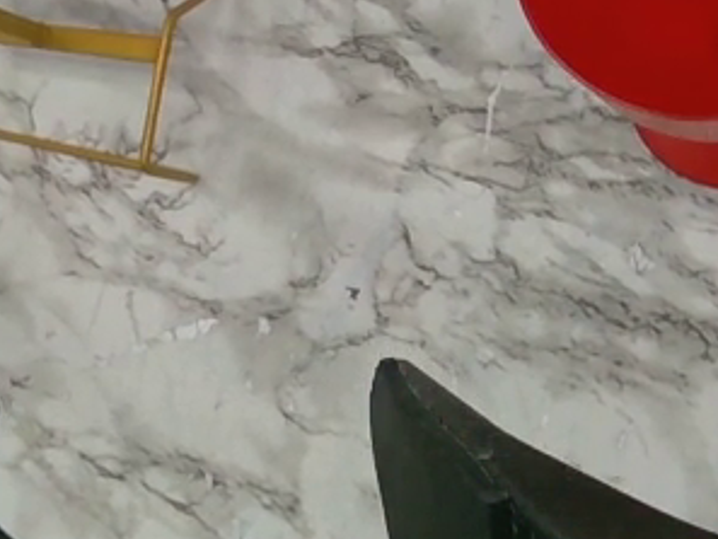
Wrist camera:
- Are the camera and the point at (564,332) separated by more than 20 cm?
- yes
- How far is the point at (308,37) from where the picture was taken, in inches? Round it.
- ~17 in
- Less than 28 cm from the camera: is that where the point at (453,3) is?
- no
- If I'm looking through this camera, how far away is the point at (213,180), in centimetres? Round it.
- ~45 cm
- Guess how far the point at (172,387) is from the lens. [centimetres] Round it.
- ~45 cm
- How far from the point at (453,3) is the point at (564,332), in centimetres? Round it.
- ~14 cm
